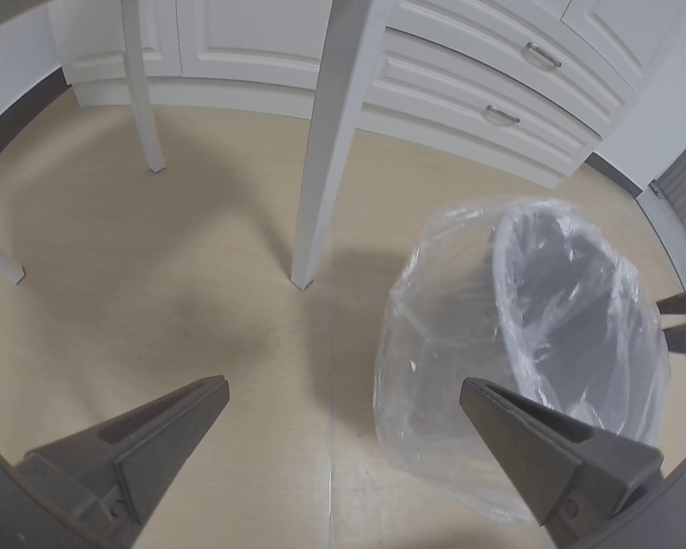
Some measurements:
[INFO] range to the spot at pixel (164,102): 50.1cm
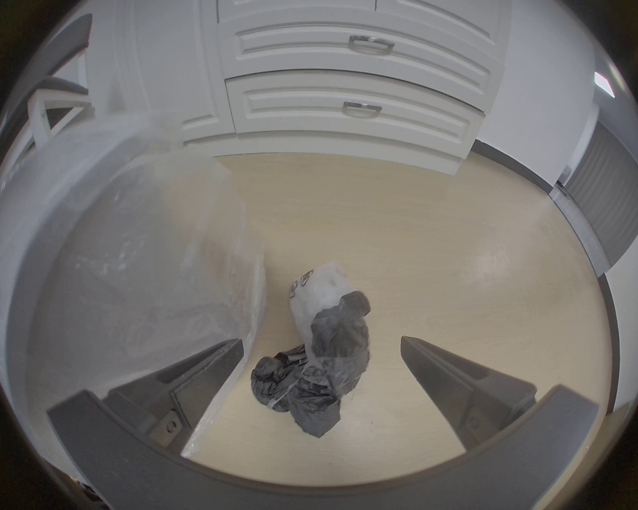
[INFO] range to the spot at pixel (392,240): 32.2cm
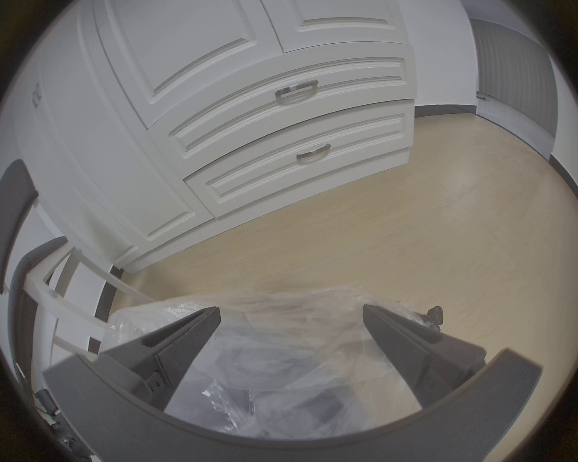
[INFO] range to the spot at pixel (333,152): 45.1cm
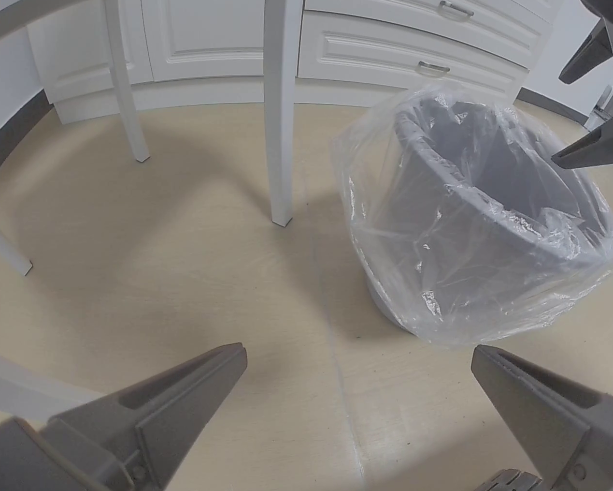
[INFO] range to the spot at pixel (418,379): 27.5cm
